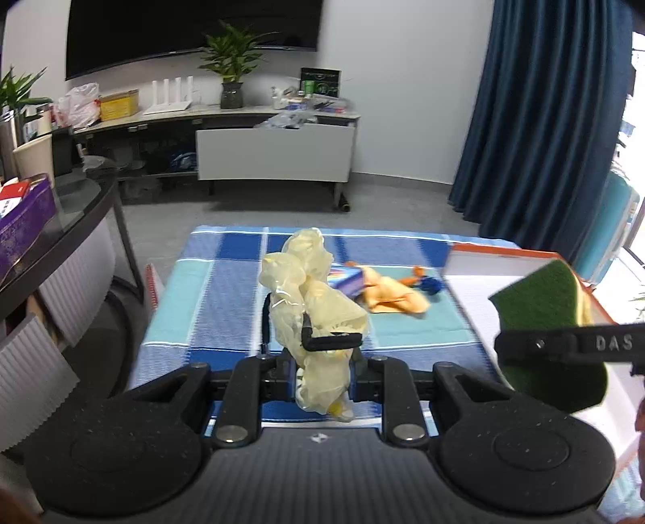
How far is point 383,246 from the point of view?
430mm

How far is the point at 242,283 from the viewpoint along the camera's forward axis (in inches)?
13.30

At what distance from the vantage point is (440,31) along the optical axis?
110.0 centimetres

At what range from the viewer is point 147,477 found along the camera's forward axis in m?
0.040

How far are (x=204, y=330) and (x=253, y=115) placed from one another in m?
1.045

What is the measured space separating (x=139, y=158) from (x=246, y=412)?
4.824 ft

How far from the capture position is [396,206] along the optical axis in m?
1.501

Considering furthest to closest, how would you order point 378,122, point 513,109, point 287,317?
point 378,122, point 513,109, point 287,317

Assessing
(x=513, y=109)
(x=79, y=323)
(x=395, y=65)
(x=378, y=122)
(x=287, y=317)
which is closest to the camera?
(x=287, y=317)

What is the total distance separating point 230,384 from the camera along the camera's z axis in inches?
3.27

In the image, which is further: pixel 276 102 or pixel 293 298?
pixel 276 102

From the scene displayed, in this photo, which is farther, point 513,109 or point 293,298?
point 513,109

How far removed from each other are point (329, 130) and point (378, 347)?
969 millimetres

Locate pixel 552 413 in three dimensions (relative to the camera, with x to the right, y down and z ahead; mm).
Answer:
(59, 35, 54)

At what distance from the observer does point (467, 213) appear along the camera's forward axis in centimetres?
145.6

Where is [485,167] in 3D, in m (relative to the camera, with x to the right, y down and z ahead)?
(0.822, -0.546, 1.283)

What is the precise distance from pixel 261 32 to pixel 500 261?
137.5 centimetres

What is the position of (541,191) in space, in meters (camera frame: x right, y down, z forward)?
(0.889, -0.343, 0.946)

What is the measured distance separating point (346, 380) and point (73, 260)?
0.488 meters

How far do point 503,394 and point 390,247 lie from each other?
367 millimetres

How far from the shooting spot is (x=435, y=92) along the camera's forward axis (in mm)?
1335

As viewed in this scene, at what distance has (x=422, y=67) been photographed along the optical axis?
1240 millimetres

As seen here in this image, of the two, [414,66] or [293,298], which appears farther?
[414,66]
